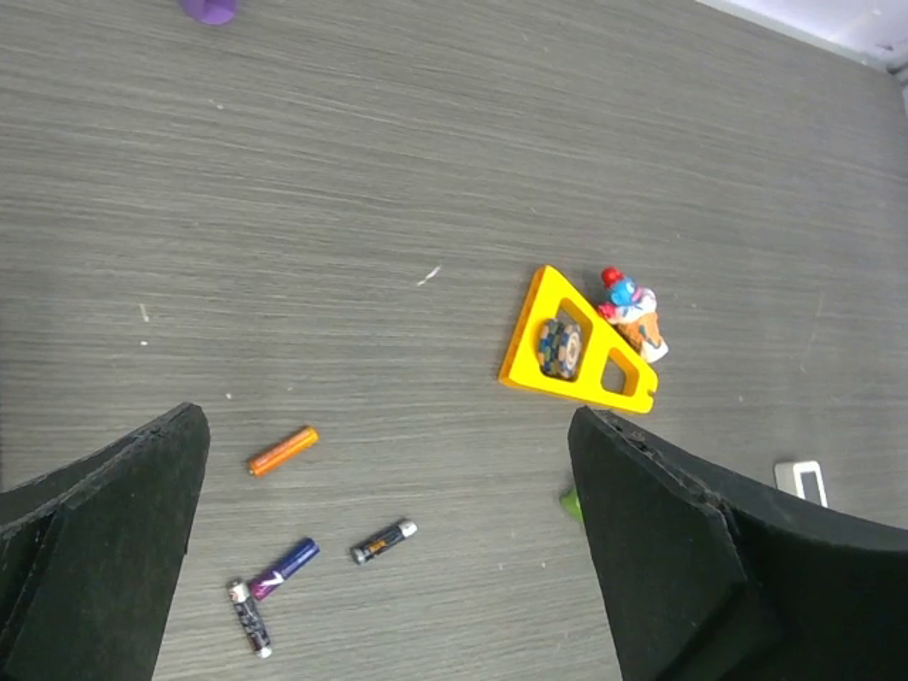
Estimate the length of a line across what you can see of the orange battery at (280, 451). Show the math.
Actual span: about 4.5 cm
Edge pixels: (248, 471), (316, 431)
Span in the image = sqrt((316 - 248)^2 + (471 - 431)^2) = 79 px
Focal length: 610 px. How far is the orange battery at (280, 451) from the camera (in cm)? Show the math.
Depth = focal length * actual span / span in the image = 610 * 4.5 / 79 = 34.7 cm
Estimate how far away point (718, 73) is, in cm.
61.9
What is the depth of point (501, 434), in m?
0.430
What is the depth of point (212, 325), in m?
0.365
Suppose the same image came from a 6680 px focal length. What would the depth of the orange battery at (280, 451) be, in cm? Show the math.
Depth = focal length * actual span / span in the image = 6680 * 4.5 / 79 = 380.5 cm
